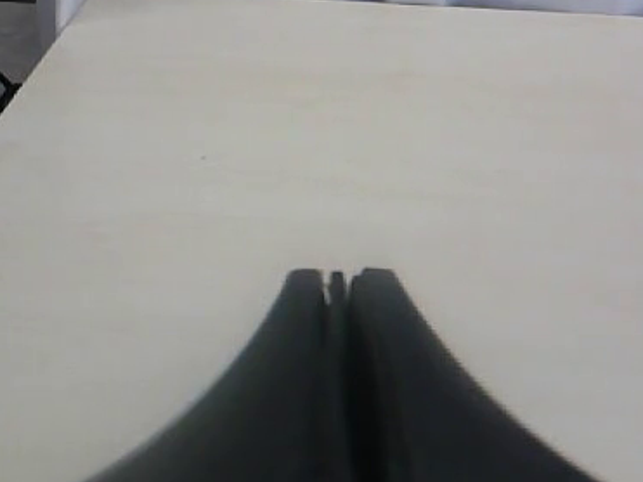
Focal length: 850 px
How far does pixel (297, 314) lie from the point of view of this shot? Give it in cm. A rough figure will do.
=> 10 cm
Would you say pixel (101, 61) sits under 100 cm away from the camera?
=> yes
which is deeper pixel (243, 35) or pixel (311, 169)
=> pixel (243, 35)
